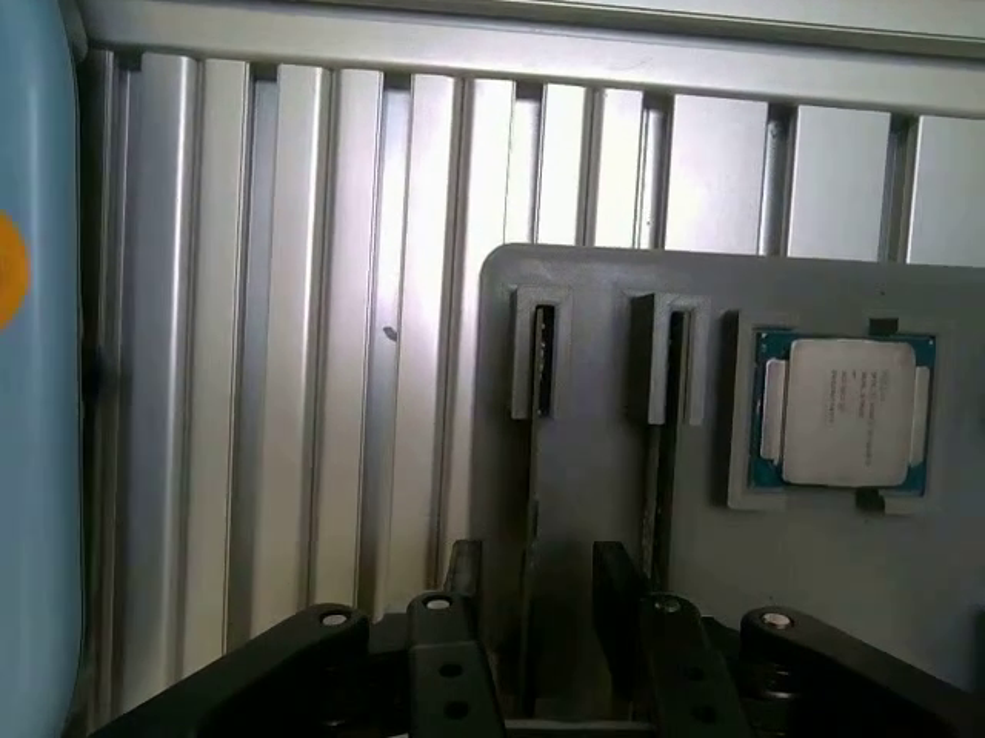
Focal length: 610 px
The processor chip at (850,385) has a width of 0.038 m.
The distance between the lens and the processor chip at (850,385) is 0.170 m.
